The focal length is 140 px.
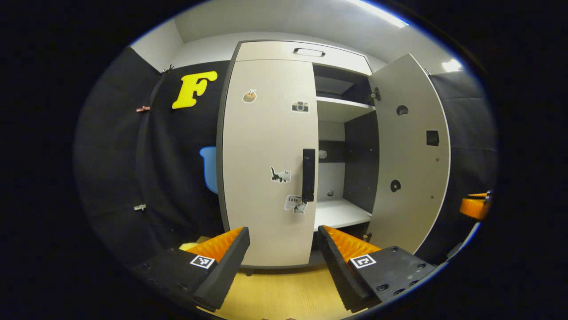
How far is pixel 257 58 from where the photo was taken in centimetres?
34.1

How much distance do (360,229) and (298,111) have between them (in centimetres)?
58.5

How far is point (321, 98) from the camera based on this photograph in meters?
0.401

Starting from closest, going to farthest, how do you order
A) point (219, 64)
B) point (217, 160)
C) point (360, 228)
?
1. point (217, 160)
2. point (360, 228)
3. point (219, 64)

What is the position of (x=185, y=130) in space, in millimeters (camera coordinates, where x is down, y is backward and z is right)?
(-208, -670, -566)

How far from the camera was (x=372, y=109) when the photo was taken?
410mm

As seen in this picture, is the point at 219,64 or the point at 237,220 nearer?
the point at 237,220

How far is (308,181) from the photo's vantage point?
0.333 meters

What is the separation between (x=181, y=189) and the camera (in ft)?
2.255

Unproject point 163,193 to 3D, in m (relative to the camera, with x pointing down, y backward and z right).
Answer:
(0.228, -0.655, -0.769)

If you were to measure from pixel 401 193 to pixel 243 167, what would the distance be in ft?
1.495

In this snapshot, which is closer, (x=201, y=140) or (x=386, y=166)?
(x=386, y=166)

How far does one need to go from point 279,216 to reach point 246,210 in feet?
0.310

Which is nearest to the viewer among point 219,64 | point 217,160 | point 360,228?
point 217,160

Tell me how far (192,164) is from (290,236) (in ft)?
2.199

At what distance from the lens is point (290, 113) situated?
35.7 cm

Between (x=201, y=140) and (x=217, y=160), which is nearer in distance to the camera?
(x=217, y=160)

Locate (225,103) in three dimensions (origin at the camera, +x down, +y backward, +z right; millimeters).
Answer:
(-184, -337, -158)

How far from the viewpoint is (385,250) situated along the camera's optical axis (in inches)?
2.49

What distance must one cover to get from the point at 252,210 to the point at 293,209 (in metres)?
0.114

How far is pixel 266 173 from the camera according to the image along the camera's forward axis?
35.9 centimetres

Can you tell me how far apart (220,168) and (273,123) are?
0.626ft

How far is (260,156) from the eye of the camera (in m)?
0.355
